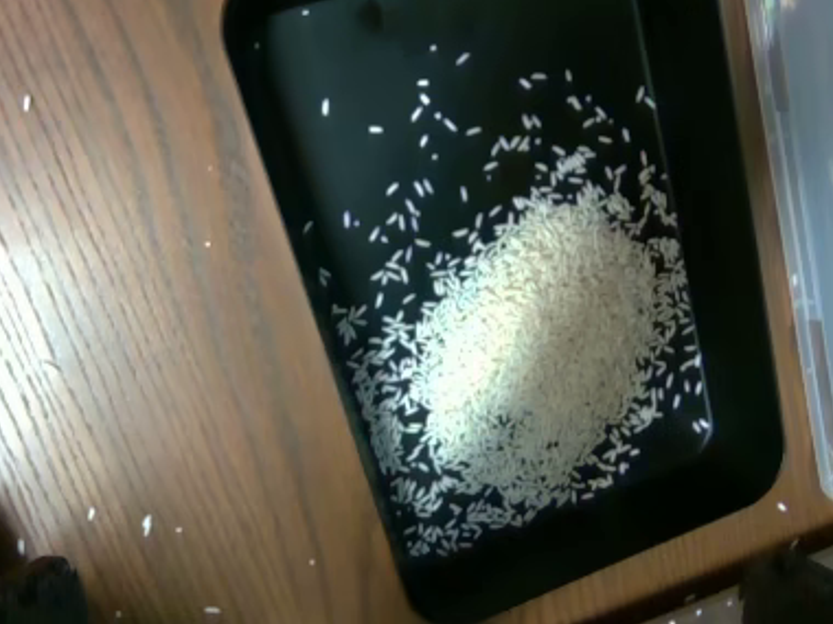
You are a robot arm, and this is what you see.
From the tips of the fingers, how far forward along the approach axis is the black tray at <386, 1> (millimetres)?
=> 241 millimetres
